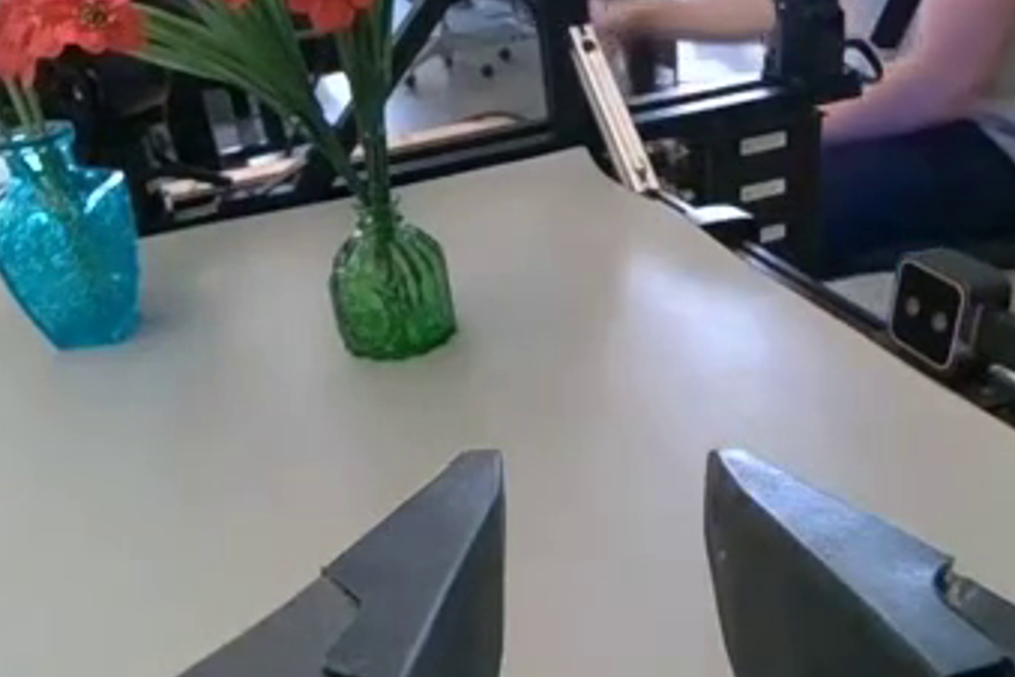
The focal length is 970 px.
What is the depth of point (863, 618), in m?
0.068
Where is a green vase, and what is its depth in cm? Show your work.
Position in the image: (387, 286)
Endpoints: (373, 208), (403, 357)
Size in the image = sqrt((403 - 373)**2 + (357 - 208)**2) = 152 px
Real size ~ 8.1 cm
Depth = focal length * real size / size in the image = 970 * 8.1 / 152 = 51.7 cm
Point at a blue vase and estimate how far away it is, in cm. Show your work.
Position in the image: (55, 223)
Endpoints: (40, 131), (76, 347)
Size in the image = sqrt((76 - 40)**2 + (347 - 131)**2) = 219 px
Real size ~ 12.7 cm
Depth = focal length * real size / size in the image = 970 * 12.7 / 219 = 56.3 cm
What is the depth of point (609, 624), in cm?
33.6
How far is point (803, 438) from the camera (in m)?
0.424
